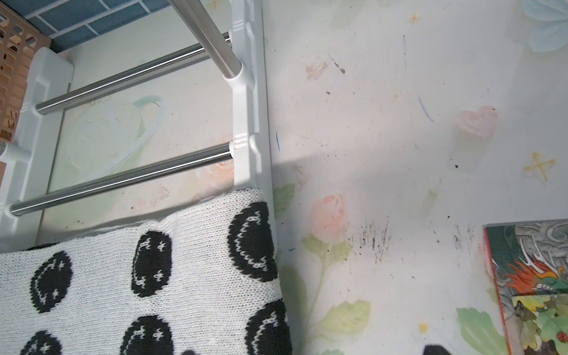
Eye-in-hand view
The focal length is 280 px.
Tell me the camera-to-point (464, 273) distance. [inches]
9.2
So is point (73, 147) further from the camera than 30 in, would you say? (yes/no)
No.
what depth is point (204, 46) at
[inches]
11.3
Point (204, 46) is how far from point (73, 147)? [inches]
13.2
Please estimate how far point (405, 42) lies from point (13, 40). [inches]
25.4
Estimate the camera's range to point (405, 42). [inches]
13.3
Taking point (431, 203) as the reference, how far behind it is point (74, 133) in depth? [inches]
9.0
